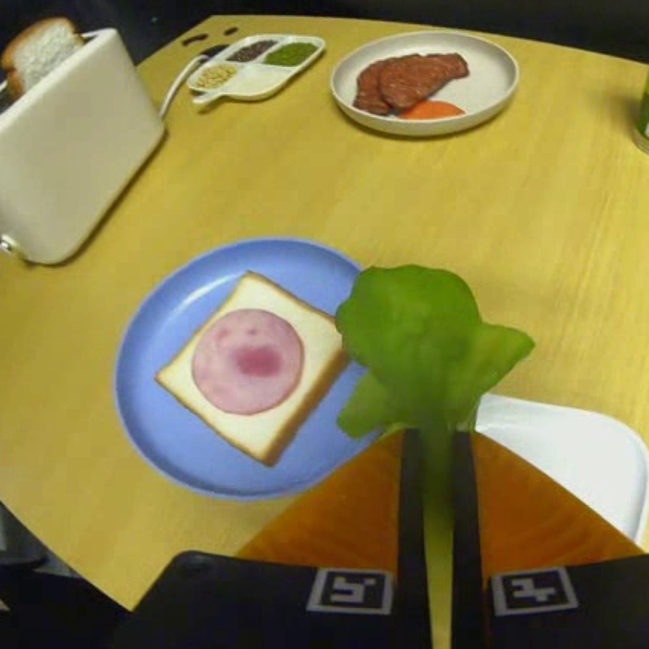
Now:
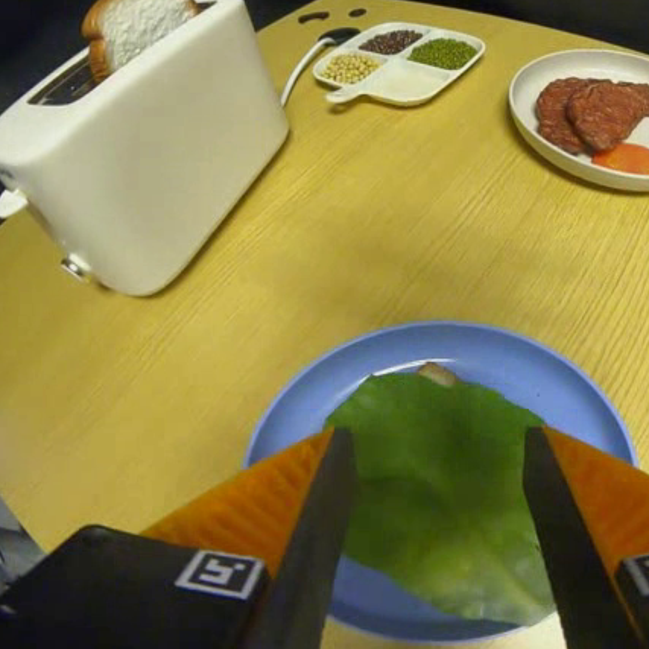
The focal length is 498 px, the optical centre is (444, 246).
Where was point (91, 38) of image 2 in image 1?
[8, 71]
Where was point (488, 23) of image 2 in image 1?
[333, 25]
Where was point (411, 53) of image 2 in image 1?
[265, 58]
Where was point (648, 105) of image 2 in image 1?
[452, 69]
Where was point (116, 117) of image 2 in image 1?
[29, 122]
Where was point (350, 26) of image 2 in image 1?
[222, 43]
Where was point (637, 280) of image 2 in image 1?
[425, 203]
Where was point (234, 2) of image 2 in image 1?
[110, 32]
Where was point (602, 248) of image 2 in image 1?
[397, 183]
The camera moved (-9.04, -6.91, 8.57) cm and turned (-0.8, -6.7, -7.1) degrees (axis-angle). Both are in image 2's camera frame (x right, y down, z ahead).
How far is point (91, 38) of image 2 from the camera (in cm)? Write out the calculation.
Same point in image 1: (8, 71)
Lens distortion: too large to triangulate
Depth by eye ≈ 22.4 cm
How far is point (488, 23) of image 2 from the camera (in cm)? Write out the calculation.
Same point in image 1: (333, 25)
Lens distortion: too large to triangulate
Depth by eye ≈ 55.9 cm
